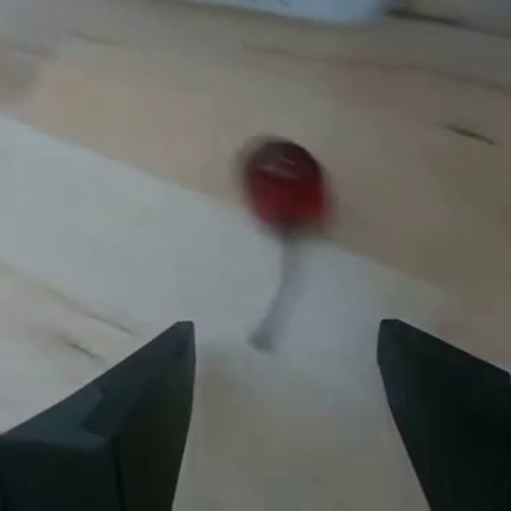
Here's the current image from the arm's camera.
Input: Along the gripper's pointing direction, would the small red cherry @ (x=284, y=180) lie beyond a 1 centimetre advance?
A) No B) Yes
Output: B
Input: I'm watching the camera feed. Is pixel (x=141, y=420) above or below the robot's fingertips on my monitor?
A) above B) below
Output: B
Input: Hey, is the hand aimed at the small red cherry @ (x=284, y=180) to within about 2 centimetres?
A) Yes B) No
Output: B
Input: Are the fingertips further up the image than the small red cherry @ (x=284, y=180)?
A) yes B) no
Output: B
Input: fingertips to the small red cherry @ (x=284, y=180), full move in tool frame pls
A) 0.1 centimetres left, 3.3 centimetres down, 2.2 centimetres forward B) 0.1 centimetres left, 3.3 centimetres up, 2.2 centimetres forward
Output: B
